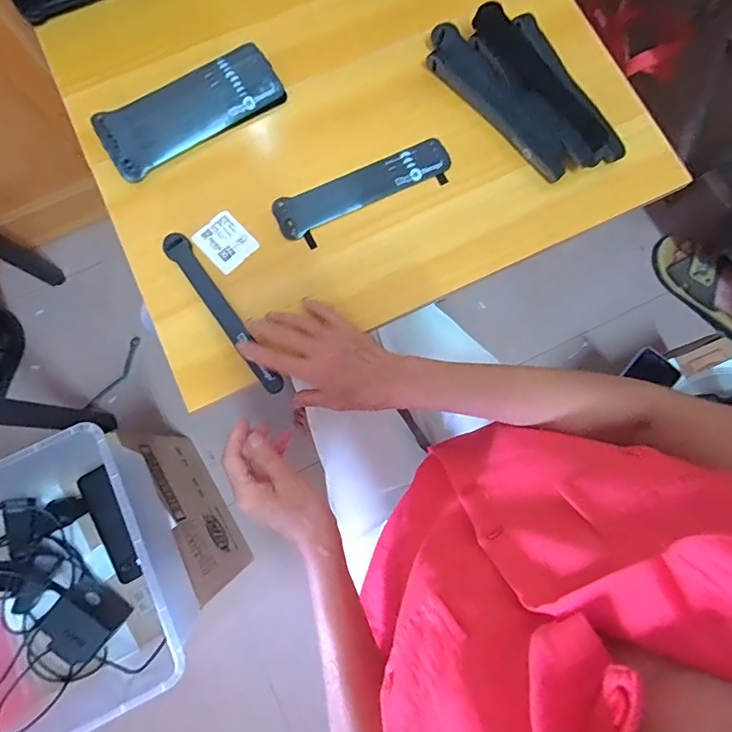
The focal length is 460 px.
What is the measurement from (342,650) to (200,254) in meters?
0.40

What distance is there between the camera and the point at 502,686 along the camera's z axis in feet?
0.70

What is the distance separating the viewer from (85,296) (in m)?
1.08

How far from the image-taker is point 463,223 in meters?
0.51

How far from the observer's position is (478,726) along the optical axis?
0.20m

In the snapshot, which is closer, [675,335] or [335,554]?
[335,554]

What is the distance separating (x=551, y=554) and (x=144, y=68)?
2.172 feet

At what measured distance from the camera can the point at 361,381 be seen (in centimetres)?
42.4

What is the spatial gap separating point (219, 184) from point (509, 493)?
42.8 centimetres

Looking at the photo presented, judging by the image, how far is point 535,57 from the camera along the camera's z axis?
0.50 m

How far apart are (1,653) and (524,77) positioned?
3.102 ft

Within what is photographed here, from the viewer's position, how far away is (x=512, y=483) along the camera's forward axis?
1.128 feet

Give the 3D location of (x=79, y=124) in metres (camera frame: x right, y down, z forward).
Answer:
(-0.319, -0.269, 0.514)

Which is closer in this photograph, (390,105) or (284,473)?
(284,473)

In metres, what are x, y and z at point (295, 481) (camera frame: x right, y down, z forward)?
(-0.061, 0.099, 0.401)

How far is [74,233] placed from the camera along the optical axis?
1050mm

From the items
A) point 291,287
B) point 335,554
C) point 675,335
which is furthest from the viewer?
point 675,335

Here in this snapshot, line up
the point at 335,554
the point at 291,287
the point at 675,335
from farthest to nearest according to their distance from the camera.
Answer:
1. the point at 675,335
2. the point at 291,287
3. the point at 335,554

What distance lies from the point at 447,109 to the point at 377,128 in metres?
0.09

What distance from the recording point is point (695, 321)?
3.251 ft

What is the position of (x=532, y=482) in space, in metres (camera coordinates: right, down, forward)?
(0.115, 0.081, 0.322)

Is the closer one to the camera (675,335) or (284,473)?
(284,473)

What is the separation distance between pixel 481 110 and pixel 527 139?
6.5cm
